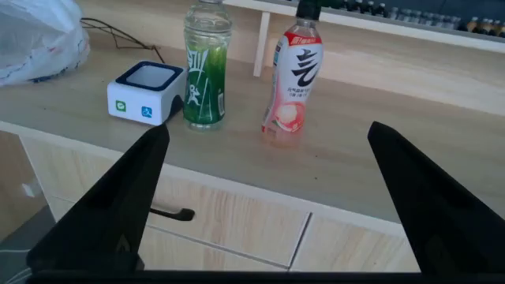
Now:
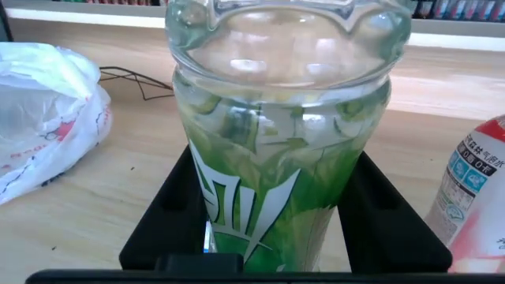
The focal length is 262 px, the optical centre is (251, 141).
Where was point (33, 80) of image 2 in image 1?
[27, 12]
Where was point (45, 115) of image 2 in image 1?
[33, 45]
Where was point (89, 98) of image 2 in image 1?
[72, 31]
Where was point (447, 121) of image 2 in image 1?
[340, 80]
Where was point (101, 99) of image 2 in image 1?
[82, 32]
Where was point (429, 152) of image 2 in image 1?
[317, 93]
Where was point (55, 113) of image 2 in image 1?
[42, 45]
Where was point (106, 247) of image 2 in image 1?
[81, 113]
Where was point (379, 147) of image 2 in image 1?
hidden
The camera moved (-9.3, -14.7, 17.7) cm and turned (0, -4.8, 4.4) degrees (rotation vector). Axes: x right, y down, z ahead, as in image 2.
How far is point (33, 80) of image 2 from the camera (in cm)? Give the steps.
Match in image 1: (27, 12)
Lens distortion: small
Corrected for the turn = (27, 12) rotated by (0, 4.8, -4.4) degrees = (54, 36)
Disparity in y = 36 - 80 = -44 px
Pixels from centre = 36 - 141 = -105 px
Depth = (focal length * move down - pixels from centre * move ahead) / disparity = (262 * (-14.7) - (-105) * 17.7) / (-44) = (-3851.4 - (-1858.5)) / (-44) = -1992.9 / (-44) = 45.3 cm
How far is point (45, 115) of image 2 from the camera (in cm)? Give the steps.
Match in image 1: (33, 45)
Lens distortion: small
Corrected for the turn = (33, 45) rotated by (0, 4.8, -4.4) degrees = (62, 66)
Disparity in y = 66 - 115 = -49 px
Pixels from centre = 66 - 141 = -75 px
Depth = (focal length * move down - pixels from centre * move ahead) / disparity = (262 * (-14.7) - (-75) * 17.7) / (-49) = (-3851.4 - (-1327.5)) / (-49) = -2523.9 / (-49) = 51.5 cm
